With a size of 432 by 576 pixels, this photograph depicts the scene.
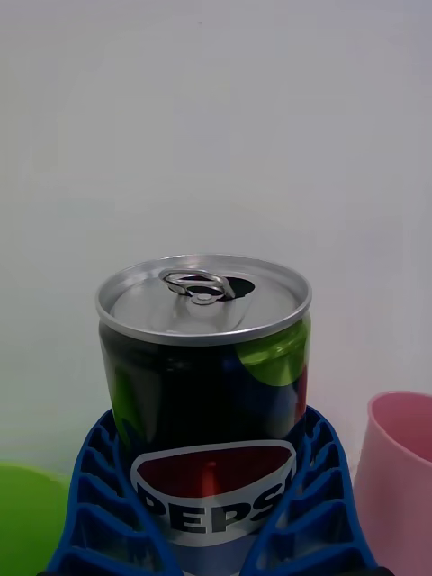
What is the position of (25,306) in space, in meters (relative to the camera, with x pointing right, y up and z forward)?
(-0.149, -0.013, 0.277)

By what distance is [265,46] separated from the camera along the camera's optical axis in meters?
0.32

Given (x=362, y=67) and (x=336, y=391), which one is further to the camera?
(x=336, y=391)

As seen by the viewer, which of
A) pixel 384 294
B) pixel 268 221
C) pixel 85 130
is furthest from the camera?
pixel 384 294

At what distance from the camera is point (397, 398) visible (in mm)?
422

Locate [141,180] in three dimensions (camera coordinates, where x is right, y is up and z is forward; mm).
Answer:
(-61, 92, 295)

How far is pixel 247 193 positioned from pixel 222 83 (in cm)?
9.8

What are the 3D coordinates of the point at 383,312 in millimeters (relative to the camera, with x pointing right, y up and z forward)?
(232, -31, 483)

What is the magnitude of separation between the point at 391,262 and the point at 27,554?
18.85 inches

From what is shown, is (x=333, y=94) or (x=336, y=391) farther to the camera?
(x=336, y=391)

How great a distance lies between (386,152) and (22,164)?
1.279 ft

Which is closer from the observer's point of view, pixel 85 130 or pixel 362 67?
pixel 85 130

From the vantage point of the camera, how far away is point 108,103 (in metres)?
0.28

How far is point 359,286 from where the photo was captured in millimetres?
450

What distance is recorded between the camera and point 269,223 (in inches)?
14.33

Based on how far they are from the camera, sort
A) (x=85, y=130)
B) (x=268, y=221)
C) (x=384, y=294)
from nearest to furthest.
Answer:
1. (x=85, y=130)
2. (x=268, y=221)
3. (x=384, y=294)

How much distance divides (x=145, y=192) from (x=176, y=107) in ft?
0.25

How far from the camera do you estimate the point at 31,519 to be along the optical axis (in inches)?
9.42

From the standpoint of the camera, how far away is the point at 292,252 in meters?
0.39

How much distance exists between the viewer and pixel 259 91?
0.33m

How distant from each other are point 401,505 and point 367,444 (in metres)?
0.06

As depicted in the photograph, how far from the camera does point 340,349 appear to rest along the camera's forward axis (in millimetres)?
461

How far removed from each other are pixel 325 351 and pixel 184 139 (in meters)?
0.30
